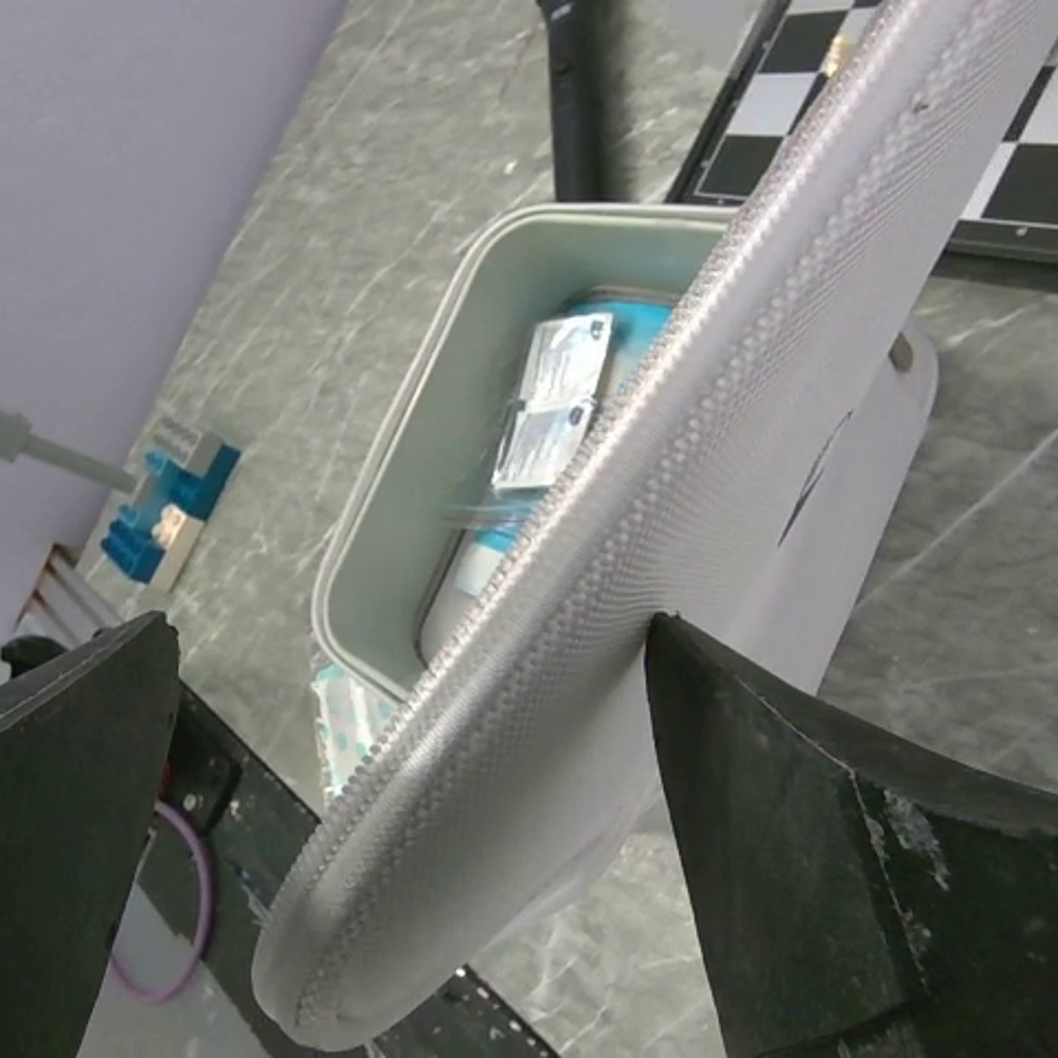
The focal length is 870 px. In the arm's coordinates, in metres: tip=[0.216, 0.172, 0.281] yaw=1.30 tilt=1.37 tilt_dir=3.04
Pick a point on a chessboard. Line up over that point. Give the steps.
Chessboard: at (1050, 199)
Spot straight below the gripper: (877, 797)
Offset right in the image ≈ 0.115 m
Offset up in the image ≈ 0.218 m
Image right, in the arm's axes = (cos(yaw), sin(yaw)) = (cos(1.30), sin(1.30)) = (0.267, 0.964)
Image up, in the arm's axes = (-sin(yaw), cos(yaw)) = (-0.964, 0.267)
Move = offset right × image right + offset up × image up = 0.115 × (0.267, 0.964) + 0.218 × (-0.964, 0.267) = (-0.179, 0.169) m
Goal = tip + move = (0.216, 0.172) + (-0.179, 0.169) = (0.037, 0.341) m
Length of the move = √((-0.179)² + 0.169²) = 0.246 m
Lined up to begin with (within 0.02 m)? 0.246 ≥ 0.02, so no
